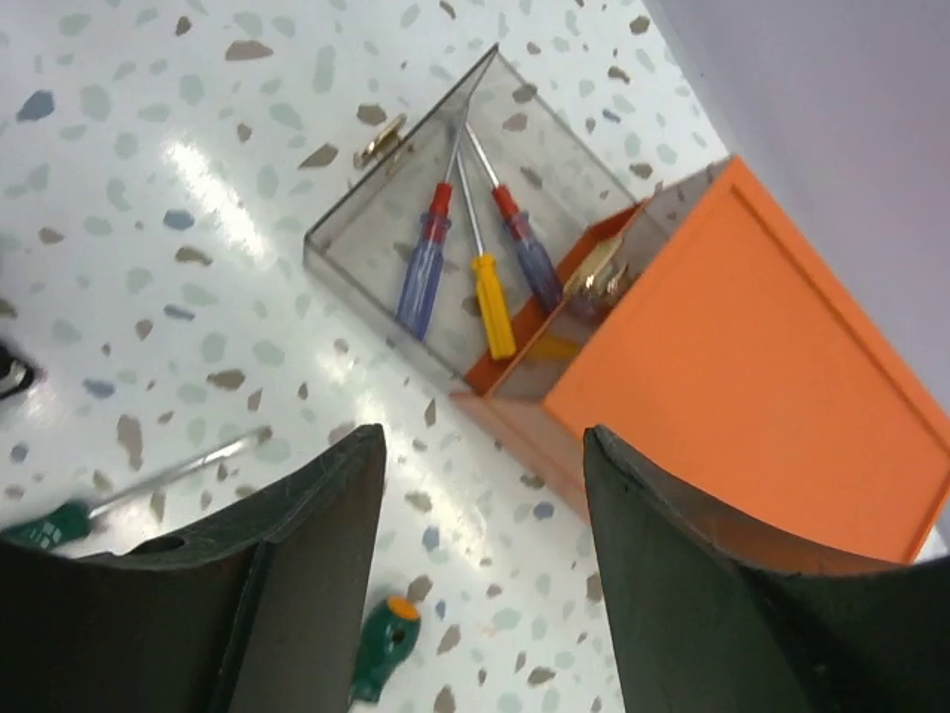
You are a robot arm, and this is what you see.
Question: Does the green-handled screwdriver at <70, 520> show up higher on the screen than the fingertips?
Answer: no

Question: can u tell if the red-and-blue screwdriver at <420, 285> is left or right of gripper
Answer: left

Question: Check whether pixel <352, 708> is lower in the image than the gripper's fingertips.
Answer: yes

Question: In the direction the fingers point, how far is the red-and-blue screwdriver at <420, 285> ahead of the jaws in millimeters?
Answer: about 187 mm

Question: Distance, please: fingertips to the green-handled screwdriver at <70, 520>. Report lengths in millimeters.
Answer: about 263 mm

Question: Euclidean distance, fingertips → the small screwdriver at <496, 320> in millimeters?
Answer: about 231 mm

